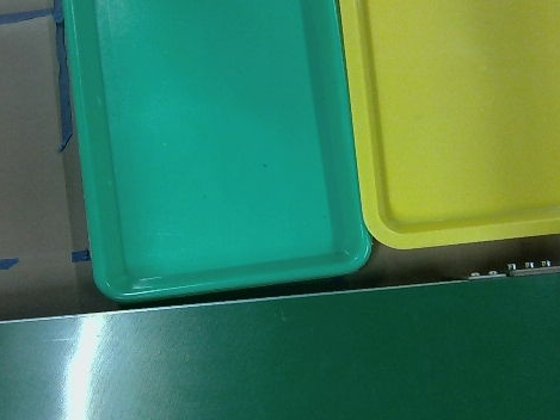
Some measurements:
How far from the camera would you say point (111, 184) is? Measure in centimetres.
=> 52.7 cm
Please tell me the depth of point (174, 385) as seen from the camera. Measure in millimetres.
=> 444 mm
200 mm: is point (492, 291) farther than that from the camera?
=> Yes
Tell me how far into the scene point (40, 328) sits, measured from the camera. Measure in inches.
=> 17.8 in
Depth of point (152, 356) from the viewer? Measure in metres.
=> 0.447 m
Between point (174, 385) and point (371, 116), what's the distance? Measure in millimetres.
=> 291 mm
